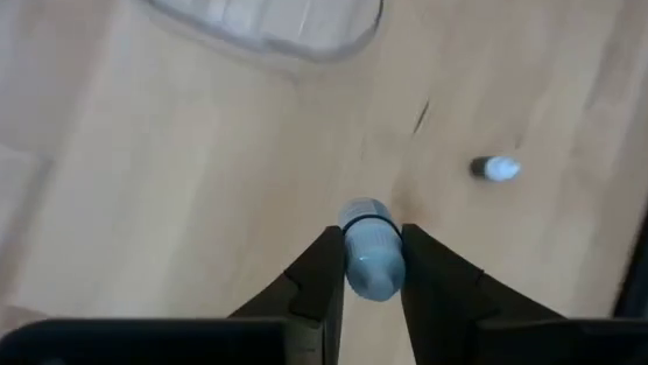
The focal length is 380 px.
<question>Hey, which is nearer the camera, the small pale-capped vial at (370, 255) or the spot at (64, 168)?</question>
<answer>The small pale-capped vial at (370, 255)</answer>
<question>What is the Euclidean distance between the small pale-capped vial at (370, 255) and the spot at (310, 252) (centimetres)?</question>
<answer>1.7 cm</answer>
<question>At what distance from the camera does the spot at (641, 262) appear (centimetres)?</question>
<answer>33.4 cm</answer>
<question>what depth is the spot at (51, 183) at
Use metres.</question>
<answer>0.280 m</answer>
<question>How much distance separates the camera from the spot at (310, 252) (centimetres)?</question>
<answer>8.6 cm</answer>
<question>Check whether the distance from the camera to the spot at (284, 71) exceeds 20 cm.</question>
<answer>Yes</answer>
